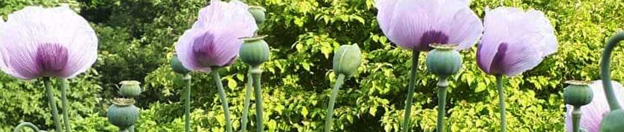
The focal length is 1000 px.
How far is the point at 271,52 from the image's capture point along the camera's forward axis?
4.08 meters

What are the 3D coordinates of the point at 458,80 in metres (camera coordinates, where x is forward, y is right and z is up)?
(3.81, 0.56, -0.06)

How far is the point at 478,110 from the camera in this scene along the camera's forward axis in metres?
3.73

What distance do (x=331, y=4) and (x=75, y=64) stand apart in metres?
3.54

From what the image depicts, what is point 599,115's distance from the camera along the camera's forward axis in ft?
2.04

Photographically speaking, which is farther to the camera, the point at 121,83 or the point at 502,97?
the point at 121,83

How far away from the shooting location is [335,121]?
3931 mm

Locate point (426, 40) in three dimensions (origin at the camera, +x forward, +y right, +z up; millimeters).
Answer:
(611, 70, 15)

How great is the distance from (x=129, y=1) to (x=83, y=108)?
10.9ft

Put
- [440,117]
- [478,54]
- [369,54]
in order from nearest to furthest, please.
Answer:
[440,117] → [478,54] → [369,54]

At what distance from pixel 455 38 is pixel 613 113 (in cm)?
27

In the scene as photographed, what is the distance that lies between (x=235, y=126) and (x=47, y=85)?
3346 millimetres

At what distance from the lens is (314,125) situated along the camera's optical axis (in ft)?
13.1

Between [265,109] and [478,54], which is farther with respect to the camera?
[265,109]

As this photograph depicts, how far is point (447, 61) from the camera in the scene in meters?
0.53

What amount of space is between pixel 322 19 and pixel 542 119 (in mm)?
984

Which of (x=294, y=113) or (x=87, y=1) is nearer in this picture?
(x=294, y=113)

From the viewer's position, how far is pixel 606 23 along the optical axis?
170 inches

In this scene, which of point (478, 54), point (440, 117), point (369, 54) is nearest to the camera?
point (440, 117)

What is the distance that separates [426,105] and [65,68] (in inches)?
144

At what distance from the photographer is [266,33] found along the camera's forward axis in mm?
4323

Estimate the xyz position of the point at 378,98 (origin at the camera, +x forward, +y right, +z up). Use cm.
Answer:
(374, 25, -12)

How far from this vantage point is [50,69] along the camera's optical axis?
22.8 inches
